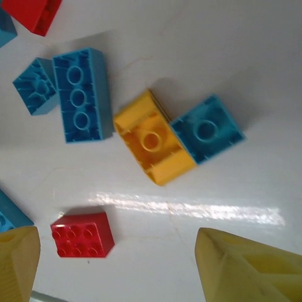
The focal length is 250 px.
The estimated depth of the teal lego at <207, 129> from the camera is 14.7cm.
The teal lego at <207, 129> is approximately 3.1cm in width.
